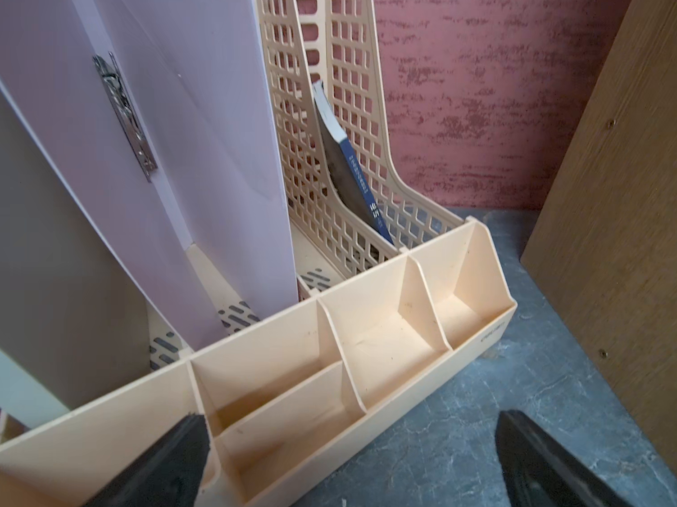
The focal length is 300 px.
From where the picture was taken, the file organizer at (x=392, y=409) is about 20.4 cm away.
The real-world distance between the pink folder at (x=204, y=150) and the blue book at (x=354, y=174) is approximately 11.2 cm.
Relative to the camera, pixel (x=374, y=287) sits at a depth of 22.8 cm.
